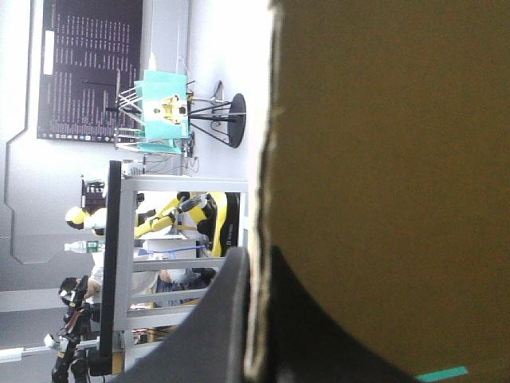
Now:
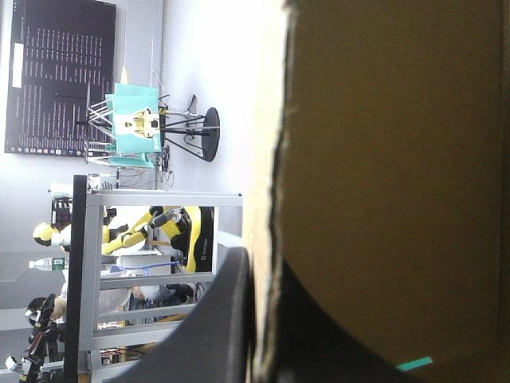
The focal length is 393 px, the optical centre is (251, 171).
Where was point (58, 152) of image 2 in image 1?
[87, 137]
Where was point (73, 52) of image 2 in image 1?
[102, 39]
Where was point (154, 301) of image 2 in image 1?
[180, 284]
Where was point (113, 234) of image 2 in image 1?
[142, 219]
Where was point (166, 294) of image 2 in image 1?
[192, 277]
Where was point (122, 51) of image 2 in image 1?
[149, 37]
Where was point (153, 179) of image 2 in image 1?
[178, 165]
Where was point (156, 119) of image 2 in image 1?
[184, 105]
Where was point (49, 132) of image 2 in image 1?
[79, 118]
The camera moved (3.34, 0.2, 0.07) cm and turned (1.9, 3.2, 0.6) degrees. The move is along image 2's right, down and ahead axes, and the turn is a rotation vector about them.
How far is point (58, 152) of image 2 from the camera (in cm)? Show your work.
Match in image 1: (87, 137)
Lens distortion: small
Corrected for the turn = (87, 137) rotated by (-1.9, -3.2, -0.6) degrees = (61, 151)
Parallax in x = 61 - 58 = 3 px, too small to triangulate
Estimated depth ≈ 444.6 cm
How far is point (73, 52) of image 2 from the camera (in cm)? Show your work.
Match in image 1: (102, 39)
Lens distortion: small
Corrected for the turn = (102, 39) rotated by (-1.9, -3.2, -0.6) degrees = (77, 52)
Parallax in x = 77 - 73 = 4 px, too small to triangulate
Estimated depth ≈ 450.7 cm
